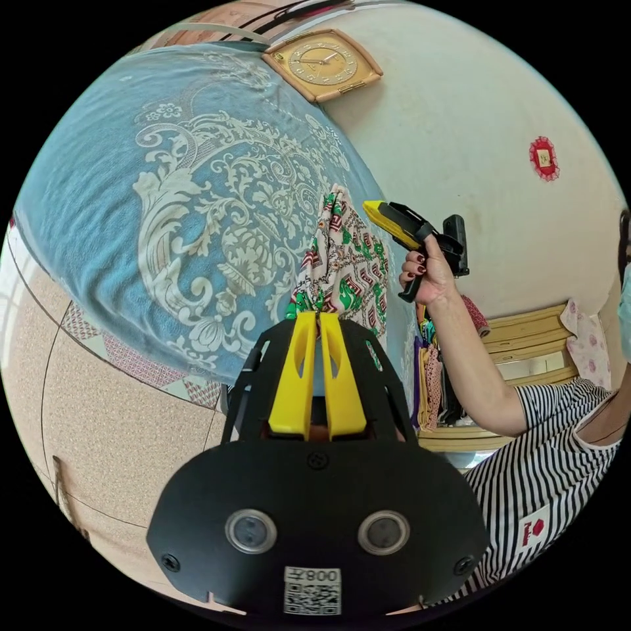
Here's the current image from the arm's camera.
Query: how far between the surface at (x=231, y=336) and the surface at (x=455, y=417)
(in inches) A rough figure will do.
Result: 55 inches
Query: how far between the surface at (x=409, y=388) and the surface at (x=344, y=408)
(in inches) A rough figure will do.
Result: 27 inches
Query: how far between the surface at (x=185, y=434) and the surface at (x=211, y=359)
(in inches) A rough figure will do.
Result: 25 inches
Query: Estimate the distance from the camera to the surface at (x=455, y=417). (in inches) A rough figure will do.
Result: 36 inches
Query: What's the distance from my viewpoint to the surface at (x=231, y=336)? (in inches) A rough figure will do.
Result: 6 inches
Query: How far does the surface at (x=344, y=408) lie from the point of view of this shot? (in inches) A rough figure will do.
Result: 3 inches
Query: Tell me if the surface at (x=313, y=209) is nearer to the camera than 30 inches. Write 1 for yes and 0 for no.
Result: 1
